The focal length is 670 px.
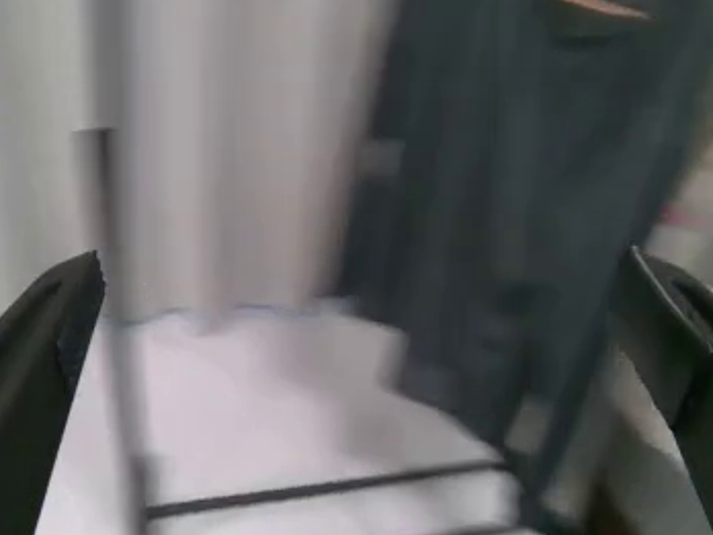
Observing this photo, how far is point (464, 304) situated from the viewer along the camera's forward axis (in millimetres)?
897

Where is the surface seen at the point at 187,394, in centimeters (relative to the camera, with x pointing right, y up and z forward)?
(-35.8, -27.1, 138.4)

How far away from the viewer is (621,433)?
1024 mm

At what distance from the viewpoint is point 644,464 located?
1000 mm

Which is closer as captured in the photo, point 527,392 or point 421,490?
point 527,392

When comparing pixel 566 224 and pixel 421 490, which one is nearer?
pixel 566 224

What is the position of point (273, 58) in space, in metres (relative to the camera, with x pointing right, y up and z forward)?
(-0.163, 0.409, 1.313)

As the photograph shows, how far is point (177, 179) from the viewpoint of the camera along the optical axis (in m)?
1.357

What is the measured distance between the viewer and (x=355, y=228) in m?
0.983

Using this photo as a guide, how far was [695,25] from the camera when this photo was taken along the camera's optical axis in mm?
619

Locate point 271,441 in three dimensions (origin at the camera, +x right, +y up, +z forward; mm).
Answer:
(-170, -350, 1316)

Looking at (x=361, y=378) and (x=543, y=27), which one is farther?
(x=361, y=378)

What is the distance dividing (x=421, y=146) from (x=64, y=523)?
2.837 feet

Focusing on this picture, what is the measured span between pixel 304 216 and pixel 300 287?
0.195 metres

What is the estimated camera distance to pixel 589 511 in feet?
3.707

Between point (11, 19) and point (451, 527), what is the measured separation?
1.198m

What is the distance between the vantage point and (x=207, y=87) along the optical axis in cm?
129.4

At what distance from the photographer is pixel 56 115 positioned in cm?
123.2

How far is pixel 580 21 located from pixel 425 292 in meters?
0.392

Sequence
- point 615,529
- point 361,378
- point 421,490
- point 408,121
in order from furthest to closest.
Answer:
point 361,378 > point 421,490 > point 615,529 > point 408,121

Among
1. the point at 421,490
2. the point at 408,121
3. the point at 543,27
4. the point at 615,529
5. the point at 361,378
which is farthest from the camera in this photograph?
the point at 361,378

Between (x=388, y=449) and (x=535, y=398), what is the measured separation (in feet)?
1.814

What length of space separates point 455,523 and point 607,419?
36.0cm
